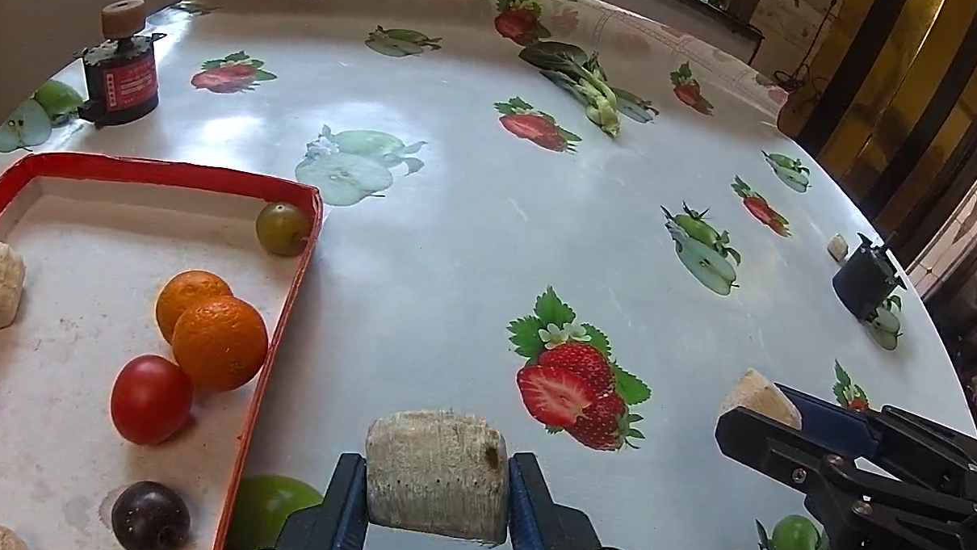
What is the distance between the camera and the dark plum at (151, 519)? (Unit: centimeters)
13 centimeters.
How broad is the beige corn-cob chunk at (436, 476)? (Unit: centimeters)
3 centimeters.
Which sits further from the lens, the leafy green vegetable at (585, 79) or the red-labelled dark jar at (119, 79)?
The leafy green vegetable.
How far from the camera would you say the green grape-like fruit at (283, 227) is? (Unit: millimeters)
232 millimeters.
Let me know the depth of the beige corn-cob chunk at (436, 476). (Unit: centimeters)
10 centimeters.
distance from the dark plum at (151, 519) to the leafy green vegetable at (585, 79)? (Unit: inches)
21 inches.
